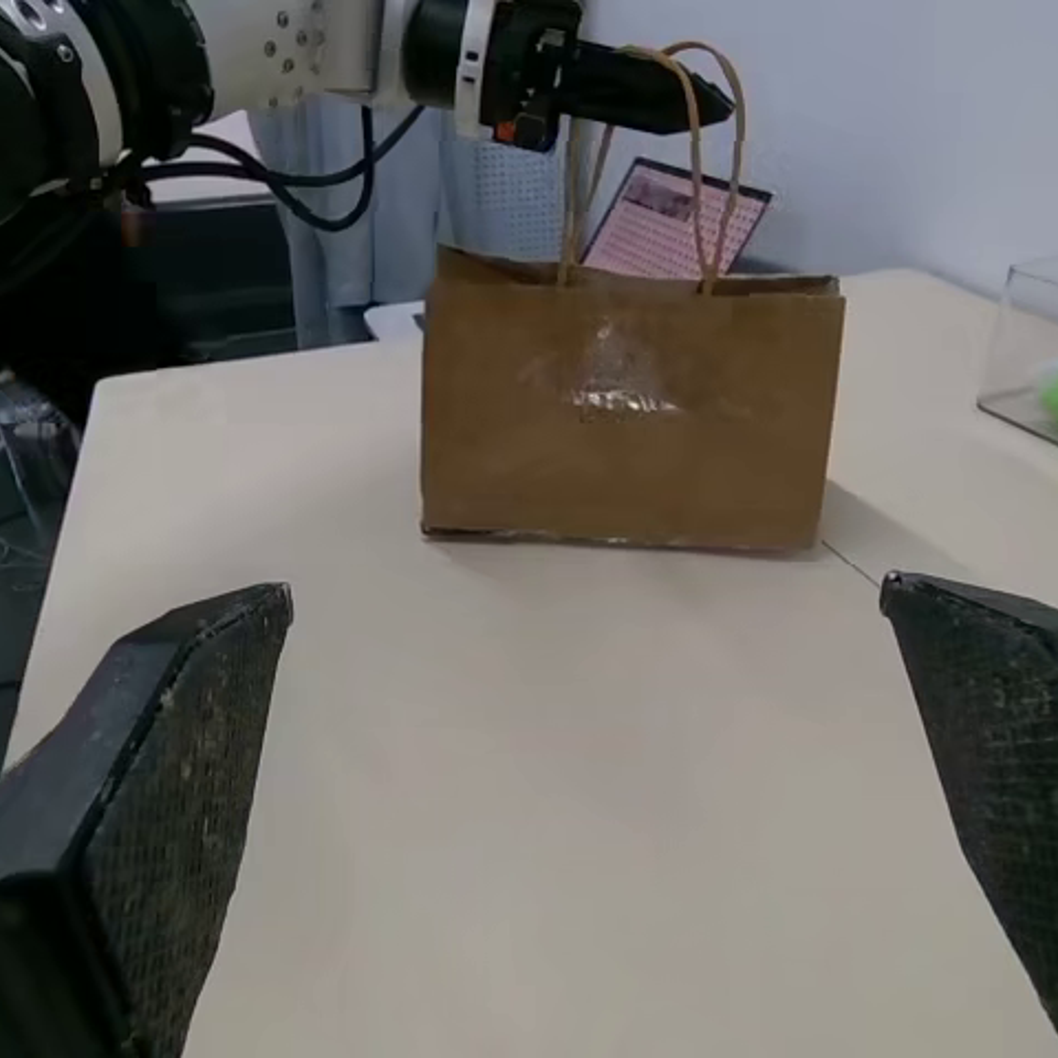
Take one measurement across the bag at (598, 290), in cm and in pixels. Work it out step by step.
Actual size ~ 18.7 cm
Edges: (437, 281), (842, 304)
Size in pixels = sqrt((842 - 437)**2 + (304 - 281)**2) = 406 px
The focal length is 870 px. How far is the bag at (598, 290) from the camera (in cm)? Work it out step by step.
Distance = focal length * actual size / size in pixels = 870 * 18.7 / 406 = 40.1 cm
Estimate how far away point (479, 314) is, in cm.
40.7
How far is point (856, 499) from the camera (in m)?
0.475
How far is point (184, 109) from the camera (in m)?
0.314
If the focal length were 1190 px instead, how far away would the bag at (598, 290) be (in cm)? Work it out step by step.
Distance = focal length * actual size / size in pixels = 1190 * 18.7 / 406 = 54.8 cm
